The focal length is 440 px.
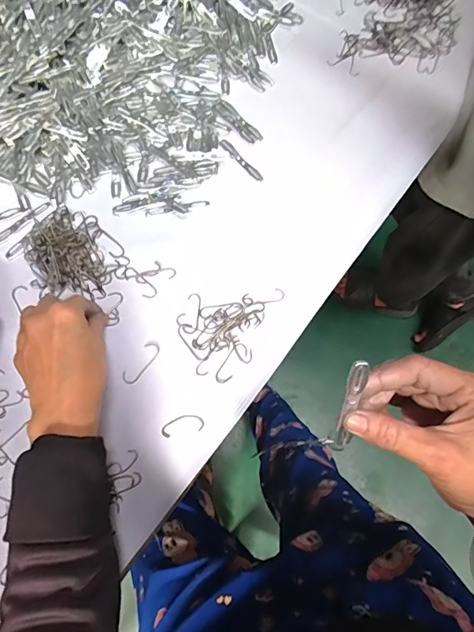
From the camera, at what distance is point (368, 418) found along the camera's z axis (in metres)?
0.255

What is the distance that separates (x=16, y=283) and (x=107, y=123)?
204 mm

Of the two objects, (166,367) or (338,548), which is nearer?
(166,367)

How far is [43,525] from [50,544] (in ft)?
0.044

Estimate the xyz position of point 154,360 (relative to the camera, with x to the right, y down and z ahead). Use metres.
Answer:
(-0.080, 0.043, 0.432)

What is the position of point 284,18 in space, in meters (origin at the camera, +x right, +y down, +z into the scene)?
(0.061, -0.382, 0.572)

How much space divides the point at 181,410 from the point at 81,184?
0.883ft

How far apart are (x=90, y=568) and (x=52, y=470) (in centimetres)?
6.8

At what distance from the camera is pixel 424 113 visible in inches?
20.96

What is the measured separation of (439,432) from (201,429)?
8.72 inches

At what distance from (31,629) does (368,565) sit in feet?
1.148

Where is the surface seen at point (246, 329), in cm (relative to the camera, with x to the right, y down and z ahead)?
(1.0, 1.3, 44.4)

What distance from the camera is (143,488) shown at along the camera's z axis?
395 millimetres

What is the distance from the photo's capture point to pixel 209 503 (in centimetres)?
103.0

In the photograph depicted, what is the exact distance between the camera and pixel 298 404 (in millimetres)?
1183

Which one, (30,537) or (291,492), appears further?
(291,492)

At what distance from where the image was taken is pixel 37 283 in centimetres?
44.5

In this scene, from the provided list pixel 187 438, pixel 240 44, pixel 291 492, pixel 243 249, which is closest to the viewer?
pixel 187 438

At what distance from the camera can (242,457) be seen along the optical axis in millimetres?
1128

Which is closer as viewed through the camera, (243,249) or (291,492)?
(243,249)

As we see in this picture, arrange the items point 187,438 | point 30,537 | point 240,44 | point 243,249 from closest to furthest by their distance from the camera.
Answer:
point 30,537 → point 187,438 → point 243,249 → point 240,44

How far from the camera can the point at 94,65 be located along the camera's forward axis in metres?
0.509

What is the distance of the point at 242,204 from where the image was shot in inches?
19.29
